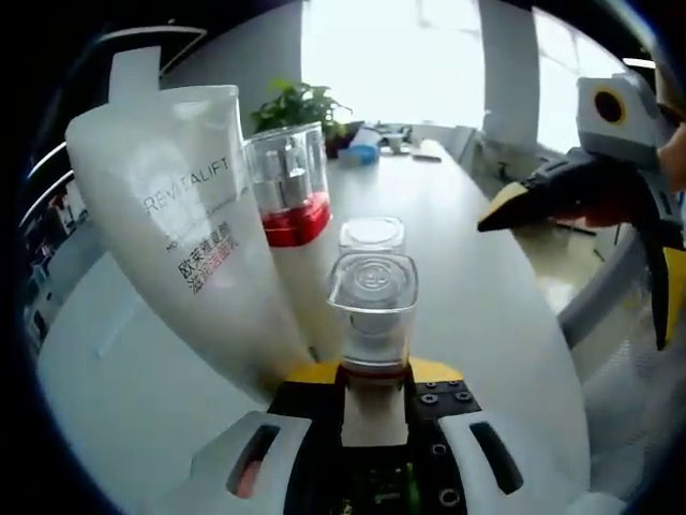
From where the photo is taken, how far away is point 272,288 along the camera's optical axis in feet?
0.258

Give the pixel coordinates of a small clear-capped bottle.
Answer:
[372,306]

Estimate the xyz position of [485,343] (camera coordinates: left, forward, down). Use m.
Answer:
(-0.107, 0.175, 0.072)

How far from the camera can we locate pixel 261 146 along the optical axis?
7.4 centimetres

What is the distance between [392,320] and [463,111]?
2251mm

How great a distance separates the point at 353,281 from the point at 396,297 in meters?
0.015

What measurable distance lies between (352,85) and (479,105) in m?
1.187

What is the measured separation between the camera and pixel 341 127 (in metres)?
0.784

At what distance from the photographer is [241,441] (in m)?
0.043

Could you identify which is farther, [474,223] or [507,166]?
[507,166]

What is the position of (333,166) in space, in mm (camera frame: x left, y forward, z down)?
(109, 735, -337)

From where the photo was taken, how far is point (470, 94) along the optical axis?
147.0cm

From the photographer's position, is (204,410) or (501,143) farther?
(501,143)

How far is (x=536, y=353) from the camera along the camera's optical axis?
6.13 inches

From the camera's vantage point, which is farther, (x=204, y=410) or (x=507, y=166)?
(x=507, y=166)

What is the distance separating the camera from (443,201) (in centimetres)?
44.2

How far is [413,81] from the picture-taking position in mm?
1509

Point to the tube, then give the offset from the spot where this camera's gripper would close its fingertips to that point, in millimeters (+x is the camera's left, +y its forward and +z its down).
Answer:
(198, 231), offset (38, -80, -58)

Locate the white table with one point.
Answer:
(482, 290)

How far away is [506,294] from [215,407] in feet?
1.014
